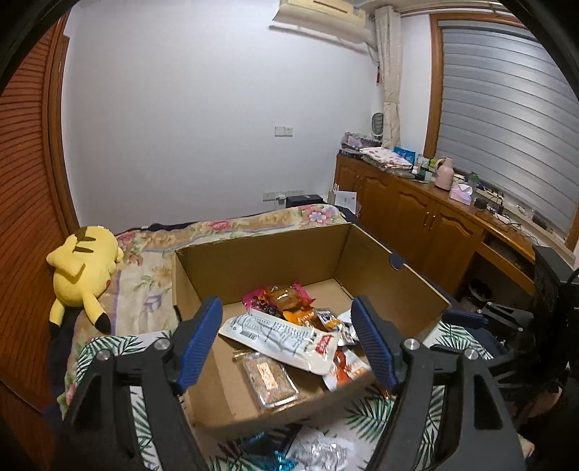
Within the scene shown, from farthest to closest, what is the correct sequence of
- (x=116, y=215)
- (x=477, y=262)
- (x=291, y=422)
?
1. (x=116, y=215)
2. (x=477, y=262)
3. (x=291, y=422)

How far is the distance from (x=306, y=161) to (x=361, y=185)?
0.566m

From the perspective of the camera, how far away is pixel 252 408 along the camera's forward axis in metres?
0.215

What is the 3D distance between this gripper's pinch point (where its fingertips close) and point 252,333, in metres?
0.196

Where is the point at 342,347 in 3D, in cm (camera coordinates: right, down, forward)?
(8.1, 15.5, 29.1)

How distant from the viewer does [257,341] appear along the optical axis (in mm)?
284

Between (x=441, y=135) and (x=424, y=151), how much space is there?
0.739 ft

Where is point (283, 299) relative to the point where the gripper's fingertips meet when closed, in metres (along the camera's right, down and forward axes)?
(-0.006, 0.058, 0.217)

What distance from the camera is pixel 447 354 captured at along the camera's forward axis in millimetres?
66

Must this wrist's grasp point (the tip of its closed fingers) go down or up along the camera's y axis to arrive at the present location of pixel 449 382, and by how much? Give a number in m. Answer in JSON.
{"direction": "down", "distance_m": 0.022}

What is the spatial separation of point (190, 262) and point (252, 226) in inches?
34.04

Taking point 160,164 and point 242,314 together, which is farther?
point 160,164

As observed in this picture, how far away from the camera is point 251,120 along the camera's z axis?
1625 millimetres

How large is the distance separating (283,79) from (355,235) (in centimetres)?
176.2

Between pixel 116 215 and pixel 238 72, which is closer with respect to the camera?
pixel 238 72

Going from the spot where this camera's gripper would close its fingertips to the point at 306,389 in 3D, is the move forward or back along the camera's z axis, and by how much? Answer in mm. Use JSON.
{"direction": "forward", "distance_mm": 113}

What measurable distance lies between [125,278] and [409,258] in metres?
1.761

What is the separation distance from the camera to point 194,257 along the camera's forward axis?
30.0cm

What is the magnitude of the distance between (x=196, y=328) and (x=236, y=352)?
0.780 ft

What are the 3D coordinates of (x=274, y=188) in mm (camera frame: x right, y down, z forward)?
(-123, -488, 2047)

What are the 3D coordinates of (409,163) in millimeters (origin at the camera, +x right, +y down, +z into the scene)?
(1013, -636, 1564)

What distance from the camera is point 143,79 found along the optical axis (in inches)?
41.63

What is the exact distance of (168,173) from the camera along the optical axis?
155.9 centimetres

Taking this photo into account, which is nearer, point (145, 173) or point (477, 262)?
point (477, 262)

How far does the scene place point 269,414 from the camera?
0.400ft

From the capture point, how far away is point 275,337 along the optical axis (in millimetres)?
279

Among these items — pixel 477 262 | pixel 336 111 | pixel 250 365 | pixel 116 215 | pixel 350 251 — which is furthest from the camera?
pixel 336 111
